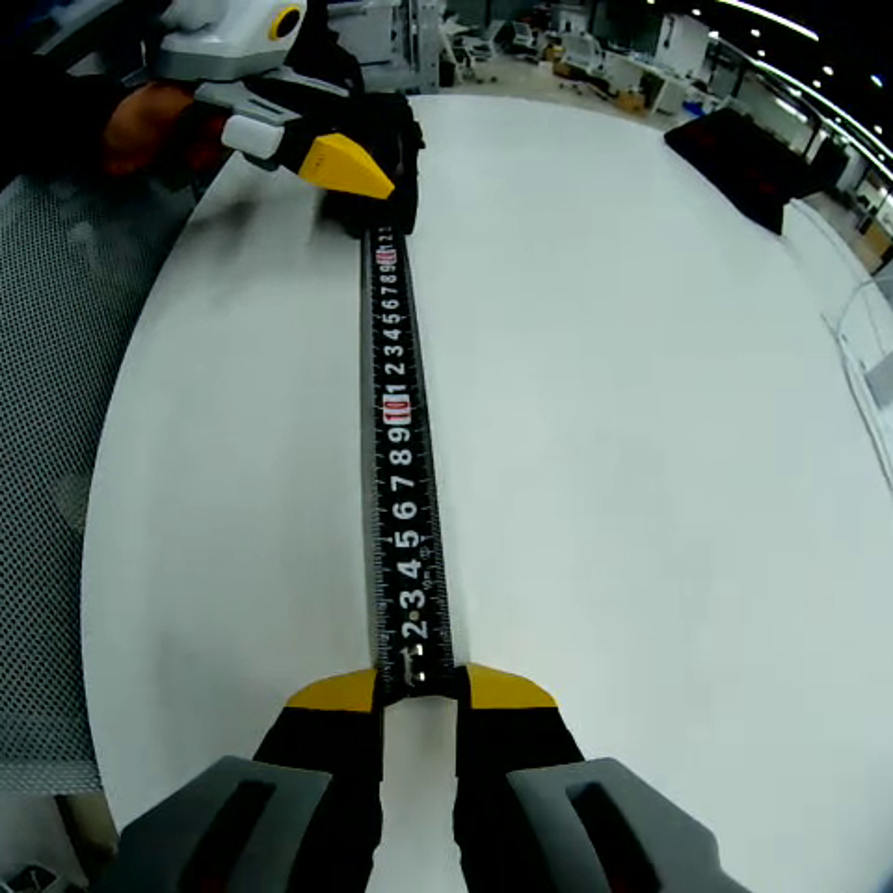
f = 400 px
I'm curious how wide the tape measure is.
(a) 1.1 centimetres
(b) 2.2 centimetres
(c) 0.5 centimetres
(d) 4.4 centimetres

b

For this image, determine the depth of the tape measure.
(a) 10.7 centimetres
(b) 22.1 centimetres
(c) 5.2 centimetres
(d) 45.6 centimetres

a

